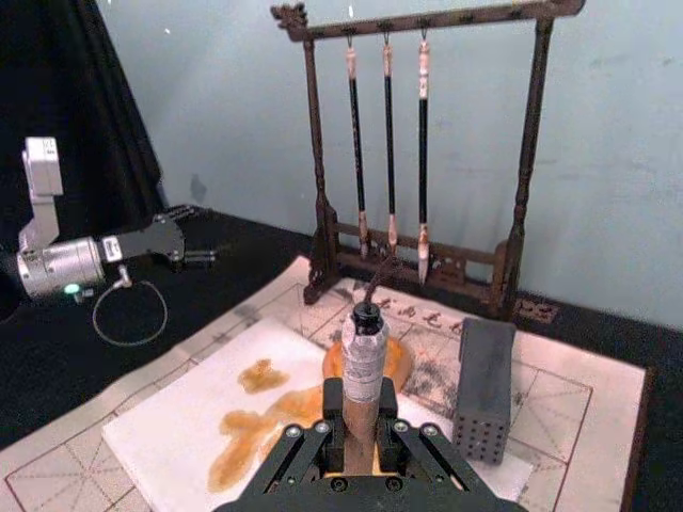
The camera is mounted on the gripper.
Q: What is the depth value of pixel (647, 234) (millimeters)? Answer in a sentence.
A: The distance between the camera and pixel (647, 234) comes out to 461 mm.
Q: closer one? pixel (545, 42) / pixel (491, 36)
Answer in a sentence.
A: Between pixel (545, 42) and pixel (491, 36), the lens is nearest to pixel (545, 42).
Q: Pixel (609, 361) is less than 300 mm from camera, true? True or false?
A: false
